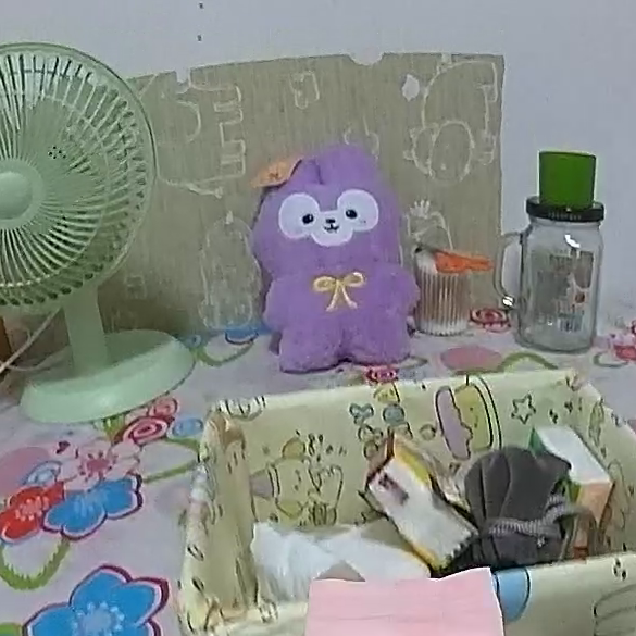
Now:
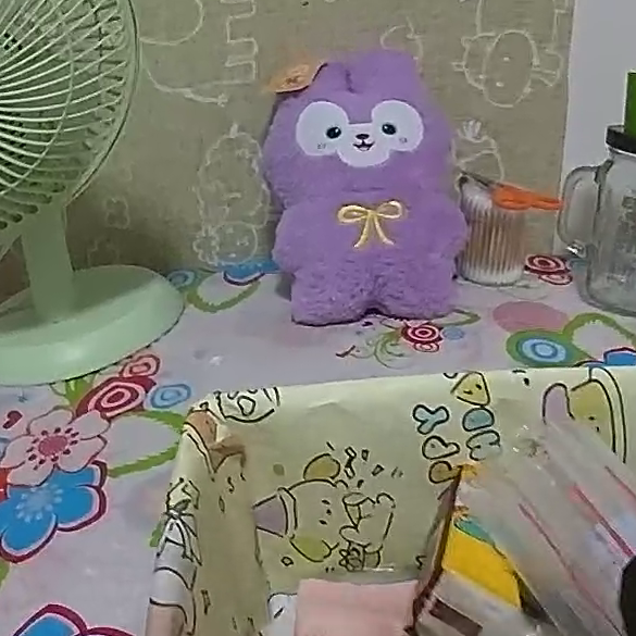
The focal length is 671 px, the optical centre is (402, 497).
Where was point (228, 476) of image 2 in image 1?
[234, 453]
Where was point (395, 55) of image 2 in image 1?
[355, 151]
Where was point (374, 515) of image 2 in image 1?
[329, 481]
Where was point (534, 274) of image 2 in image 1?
[478, 324]
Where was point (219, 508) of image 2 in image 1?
[228, 470]
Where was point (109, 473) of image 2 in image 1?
[143, 481]
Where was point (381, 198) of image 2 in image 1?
[346, 270]
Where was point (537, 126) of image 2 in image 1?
[477, 201]
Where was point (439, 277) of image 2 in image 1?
[394, 330]
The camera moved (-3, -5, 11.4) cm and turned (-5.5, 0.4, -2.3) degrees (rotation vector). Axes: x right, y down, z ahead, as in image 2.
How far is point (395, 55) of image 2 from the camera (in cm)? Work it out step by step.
Match in image 1: (355, 151)
Lens distortion: too large to triangulate
Depth ≈ 44.8 cm
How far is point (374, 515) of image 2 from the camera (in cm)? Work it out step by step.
Match in image 1: (329, 481)
Lens distortion: small
Corrected for the turn = (329, 481) rotated by (5.5, -0.4, 2.3) degrees = (326, 413)
Disparity in y = 413 - 515 = -102 px
Pixels from centre = 413 - 497 = -84 px
Depth = (focal length * move down - pixels from centre * move ahead) / disparity = (671 * (-5) - (-84) * 11.4) / (-102) = (-3355 - (-957.6)) / (-102) = -2397.4 / (-102) = 23.5 cm
